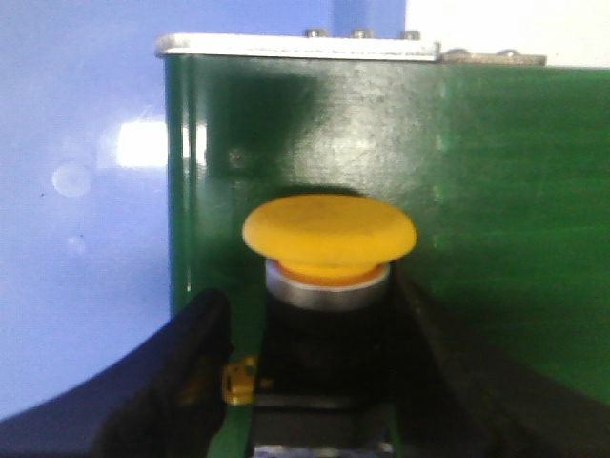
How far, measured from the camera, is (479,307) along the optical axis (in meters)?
0.15

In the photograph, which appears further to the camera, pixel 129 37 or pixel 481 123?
pixel 129 37

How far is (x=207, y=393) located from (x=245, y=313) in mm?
43

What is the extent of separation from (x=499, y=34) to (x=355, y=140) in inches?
4.35

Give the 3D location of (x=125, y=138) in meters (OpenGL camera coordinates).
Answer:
(-0.077, 0.029, -0.199)

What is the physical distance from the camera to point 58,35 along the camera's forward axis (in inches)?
7.57

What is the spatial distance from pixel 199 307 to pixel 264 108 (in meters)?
0.06

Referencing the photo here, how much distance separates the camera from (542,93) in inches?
5.47

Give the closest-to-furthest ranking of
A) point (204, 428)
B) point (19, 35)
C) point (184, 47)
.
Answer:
point (204, 428) < point (184, 47) < point (19, 35)

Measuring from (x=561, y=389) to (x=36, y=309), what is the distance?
0.21 metres

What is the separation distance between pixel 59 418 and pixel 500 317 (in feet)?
0.42

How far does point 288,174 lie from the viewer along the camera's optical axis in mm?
138

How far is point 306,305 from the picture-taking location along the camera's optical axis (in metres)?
0.10

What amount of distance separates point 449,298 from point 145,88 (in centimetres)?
14.6

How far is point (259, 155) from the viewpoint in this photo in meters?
0.14

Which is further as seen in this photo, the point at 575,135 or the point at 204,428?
the point at 575,135

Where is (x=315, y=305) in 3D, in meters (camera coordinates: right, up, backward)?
(0.002, -0.022, -0.104)

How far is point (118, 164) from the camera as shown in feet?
0.66

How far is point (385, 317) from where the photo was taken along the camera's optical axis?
0.11 meters

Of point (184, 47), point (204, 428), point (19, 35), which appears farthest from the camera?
point (19, 35)

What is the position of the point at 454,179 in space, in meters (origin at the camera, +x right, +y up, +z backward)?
(0.045, 0.008, -0.141)

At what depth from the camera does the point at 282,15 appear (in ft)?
0.65

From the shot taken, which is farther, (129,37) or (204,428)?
(129,37)
